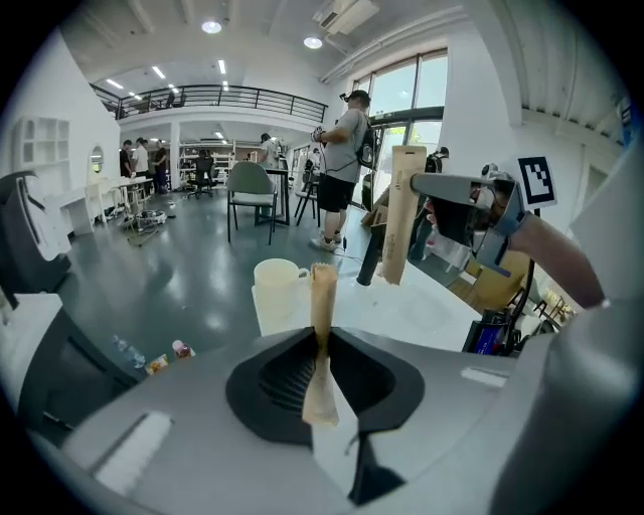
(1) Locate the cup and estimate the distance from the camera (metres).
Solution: (277, 291), 0.25m
